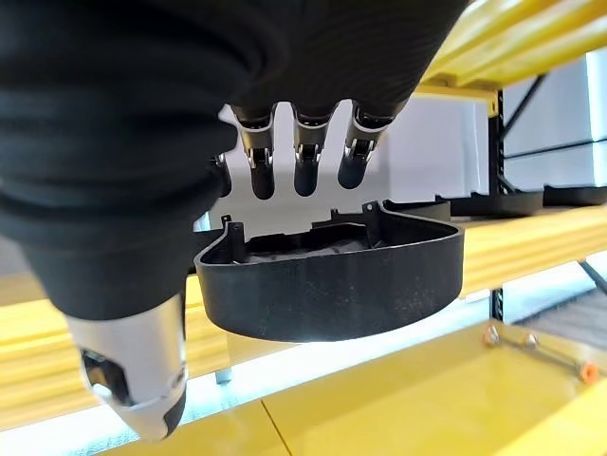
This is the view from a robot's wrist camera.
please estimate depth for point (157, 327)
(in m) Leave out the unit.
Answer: 0.112
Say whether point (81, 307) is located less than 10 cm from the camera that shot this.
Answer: Yes
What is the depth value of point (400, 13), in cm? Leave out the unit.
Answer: 6.7
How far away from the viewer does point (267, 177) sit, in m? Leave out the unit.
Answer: 0.225
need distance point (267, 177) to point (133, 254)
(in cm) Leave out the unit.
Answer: 16.3
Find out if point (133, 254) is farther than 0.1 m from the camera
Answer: No
